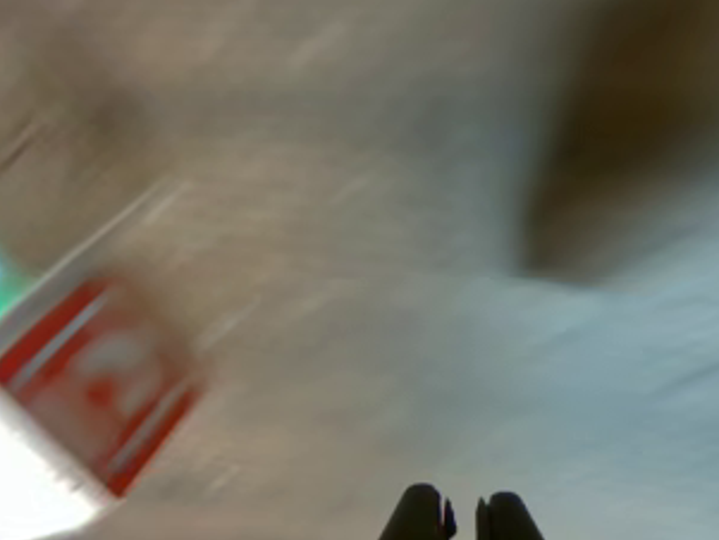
Taking depth into account, what's the distance between point (624, 221) and point (428, 206)? Roughly is fine.
Answer: Somewhere around 3cm.
Is the distance from the camera to point (624, 221) smaller than the distance from the camera to point (80, 161)?
Answer: yes
Given point (622, 249) and point (151, 361), return the one closer to the camera.
Answer: The closer one is point (622, 249).
Estimate the distance that separates point (80, 161) and point (622, 249). Roughly is fine.
Answer: Best guess: 8cm.
Less than 6cm between the lens and point (419, 407)?
Answer: no
